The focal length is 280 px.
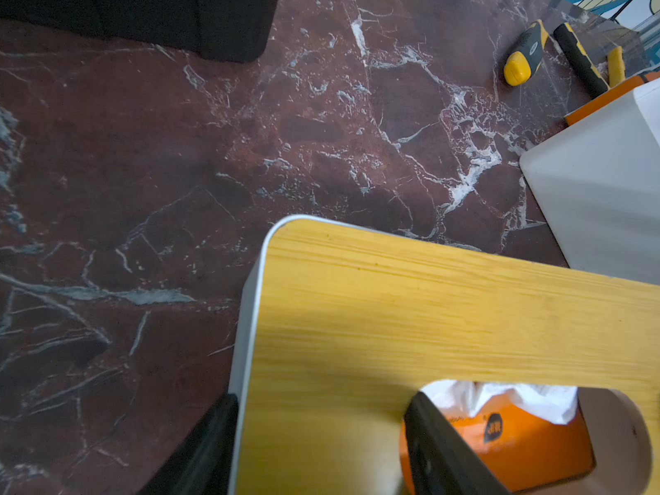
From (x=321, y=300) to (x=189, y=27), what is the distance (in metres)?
0.188

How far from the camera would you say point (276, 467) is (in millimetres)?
71

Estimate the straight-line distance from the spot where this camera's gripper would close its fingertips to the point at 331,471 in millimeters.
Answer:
22

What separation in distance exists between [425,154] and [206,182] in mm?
191

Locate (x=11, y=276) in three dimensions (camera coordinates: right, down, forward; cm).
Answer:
(-15.6, 1.3, 13.0)

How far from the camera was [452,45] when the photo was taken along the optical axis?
31.1 cm

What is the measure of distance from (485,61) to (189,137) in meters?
0.339

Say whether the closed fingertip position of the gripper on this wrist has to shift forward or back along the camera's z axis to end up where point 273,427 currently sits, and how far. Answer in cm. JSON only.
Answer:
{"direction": "back", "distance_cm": 2.3}

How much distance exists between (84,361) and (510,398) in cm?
19.5

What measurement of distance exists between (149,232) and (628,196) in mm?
369

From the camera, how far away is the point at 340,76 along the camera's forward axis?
0.783 ft

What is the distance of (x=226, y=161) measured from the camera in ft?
0.603

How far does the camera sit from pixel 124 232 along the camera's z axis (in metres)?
0.152

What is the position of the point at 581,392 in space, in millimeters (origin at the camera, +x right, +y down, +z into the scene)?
(113, 61, 129)

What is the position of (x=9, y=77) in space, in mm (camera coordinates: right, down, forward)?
(-177, -88, 146)

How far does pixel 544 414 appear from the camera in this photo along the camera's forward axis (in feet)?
0.390

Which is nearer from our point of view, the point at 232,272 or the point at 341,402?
the point at 341,402

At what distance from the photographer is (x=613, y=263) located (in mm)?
270

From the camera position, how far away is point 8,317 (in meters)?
0.127

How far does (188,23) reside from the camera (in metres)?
0.165

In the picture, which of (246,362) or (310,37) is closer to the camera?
(246,362)

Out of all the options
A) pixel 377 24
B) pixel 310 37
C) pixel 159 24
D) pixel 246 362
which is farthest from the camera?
pixel 377 24

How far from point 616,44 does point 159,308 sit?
76.8 cm

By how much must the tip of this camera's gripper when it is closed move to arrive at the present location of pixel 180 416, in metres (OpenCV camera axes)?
(-0.077, 0.034, 0.050)

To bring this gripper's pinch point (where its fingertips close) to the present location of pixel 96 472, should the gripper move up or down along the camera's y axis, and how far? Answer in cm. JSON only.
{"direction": "down", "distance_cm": 5.0}

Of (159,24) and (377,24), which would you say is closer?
(159,24)

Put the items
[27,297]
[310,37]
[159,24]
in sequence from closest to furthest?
[27,297], [159,24], [310,37]
